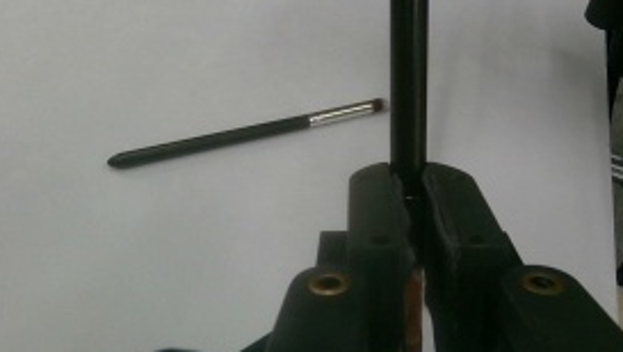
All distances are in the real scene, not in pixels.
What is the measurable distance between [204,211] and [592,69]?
301mm

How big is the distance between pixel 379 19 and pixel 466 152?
0.131m

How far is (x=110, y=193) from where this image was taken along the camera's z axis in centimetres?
23.8

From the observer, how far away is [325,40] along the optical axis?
334 mm

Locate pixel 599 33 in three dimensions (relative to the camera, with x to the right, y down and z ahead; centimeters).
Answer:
(23.9, -11.9, 38.6)

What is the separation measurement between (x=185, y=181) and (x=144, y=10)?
14.3cm

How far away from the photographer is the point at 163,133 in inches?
10.45

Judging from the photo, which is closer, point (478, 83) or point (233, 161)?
point (233, 161)

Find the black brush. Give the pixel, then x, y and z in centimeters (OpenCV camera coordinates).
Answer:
[407, 37], at (1.6, -2.3, 8.1)

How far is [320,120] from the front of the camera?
28.1 centimetres

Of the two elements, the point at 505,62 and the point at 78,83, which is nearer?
the point at 78,83

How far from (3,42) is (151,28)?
7.9 cm

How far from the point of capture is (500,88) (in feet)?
1.062

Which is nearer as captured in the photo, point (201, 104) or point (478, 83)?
point (201, 104)

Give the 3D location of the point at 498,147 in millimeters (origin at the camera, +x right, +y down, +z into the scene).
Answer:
(113, -17, 288)

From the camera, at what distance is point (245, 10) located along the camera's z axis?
1.125 ft

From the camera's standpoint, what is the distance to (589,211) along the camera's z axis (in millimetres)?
264

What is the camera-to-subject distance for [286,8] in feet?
1.150
